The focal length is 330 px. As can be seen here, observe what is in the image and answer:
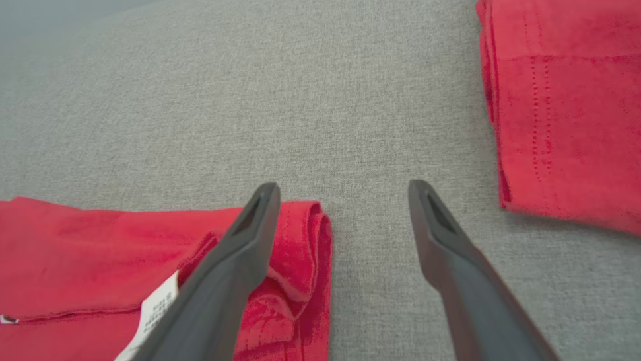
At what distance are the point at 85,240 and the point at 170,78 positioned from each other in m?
0.133

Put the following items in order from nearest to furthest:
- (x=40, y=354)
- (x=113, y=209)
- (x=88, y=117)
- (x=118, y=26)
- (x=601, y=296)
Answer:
1. (x=601, y=296)
2. (x=40, y=354)
3. (x=113, y=209)
4. (x=88, y=117)
5. (x=118, y=26)

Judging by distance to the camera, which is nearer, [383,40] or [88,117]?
[383,40]

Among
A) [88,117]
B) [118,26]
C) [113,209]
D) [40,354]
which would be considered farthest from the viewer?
[118,26]

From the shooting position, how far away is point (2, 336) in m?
0.174

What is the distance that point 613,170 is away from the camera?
112 millimetres

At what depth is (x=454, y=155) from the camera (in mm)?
158

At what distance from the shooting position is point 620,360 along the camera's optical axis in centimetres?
10.8

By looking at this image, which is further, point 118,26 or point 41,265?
point 118,26

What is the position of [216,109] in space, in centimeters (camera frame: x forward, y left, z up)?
(21.8, 7.0, 4.8)

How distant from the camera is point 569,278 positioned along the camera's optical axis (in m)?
0.123

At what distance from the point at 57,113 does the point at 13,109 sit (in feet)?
0.278

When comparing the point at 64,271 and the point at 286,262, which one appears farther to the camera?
the point at 64,271

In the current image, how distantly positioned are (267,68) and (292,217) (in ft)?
0.408

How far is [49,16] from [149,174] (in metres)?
0.789

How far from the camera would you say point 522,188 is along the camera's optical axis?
120 millimetres

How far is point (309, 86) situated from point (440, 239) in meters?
0.151

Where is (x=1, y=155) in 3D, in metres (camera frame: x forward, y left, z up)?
(0.284, 0.280, 0.022)

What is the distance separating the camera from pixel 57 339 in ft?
0.534

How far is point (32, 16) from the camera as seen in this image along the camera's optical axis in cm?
70.6

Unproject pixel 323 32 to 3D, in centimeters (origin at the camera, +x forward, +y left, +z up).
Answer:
(22.8, -0.2, 10.6)

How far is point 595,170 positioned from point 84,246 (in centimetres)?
23.6

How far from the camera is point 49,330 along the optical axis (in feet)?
0.547
